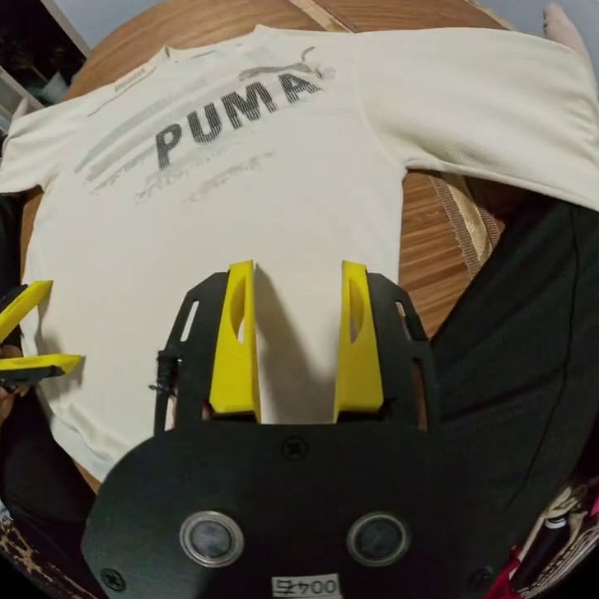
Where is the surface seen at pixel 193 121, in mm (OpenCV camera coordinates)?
(-140, -225, 222)

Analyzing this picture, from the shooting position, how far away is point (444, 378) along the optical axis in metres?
0.175

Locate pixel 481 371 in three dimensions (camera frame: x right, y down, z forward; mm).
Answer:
(166, 70, 169)

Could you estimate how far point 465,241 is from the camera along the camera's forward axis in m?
0.182

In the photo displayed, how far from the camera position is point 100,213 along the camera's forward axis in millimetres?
228

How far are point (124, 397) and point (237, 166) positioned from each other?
11.07 inches

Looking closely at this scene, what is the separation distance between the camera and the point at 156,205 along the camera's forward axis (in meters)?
0.217

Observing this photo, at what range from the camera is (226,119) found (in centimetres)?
21.7

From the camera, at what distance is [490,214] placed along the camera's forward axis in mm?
181

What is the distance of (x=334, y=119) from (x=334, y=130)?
1.9 cm

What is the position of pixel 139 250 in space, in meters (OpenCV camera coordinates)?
(-0.176, -0.049, 0.214)

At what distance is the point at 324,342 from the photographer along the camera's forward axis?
0.620 ft

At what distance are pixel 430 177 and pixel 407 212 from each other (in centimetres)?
5.3

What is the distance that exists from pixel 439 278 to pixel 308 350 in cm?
13.2

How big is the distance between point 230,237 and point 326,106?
0.616ft

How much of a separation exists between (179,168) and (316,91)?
19.2 cm

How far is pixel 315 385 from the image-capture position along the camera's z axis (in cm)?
18.6

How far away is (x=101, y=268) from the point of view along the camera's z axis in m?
0.219
